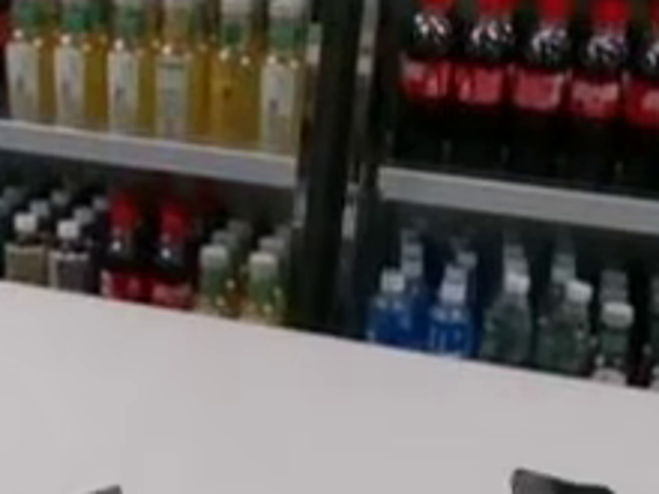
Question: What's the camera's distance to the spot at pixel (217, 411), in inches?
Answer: 20.3 in or so.

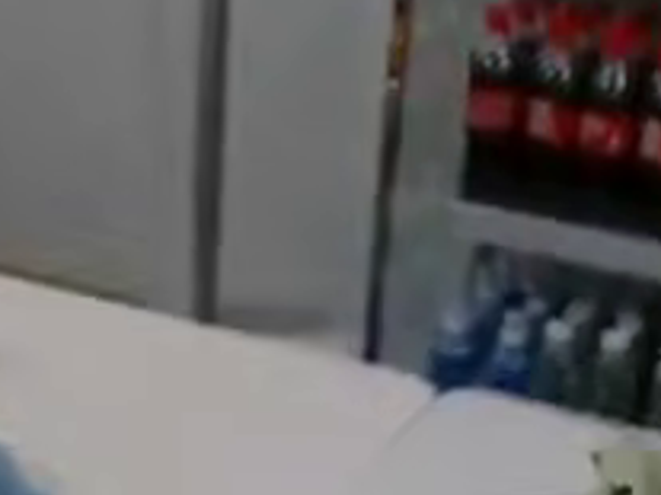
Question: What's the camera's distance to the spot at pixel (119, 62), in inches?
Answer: 86.9 in or so.

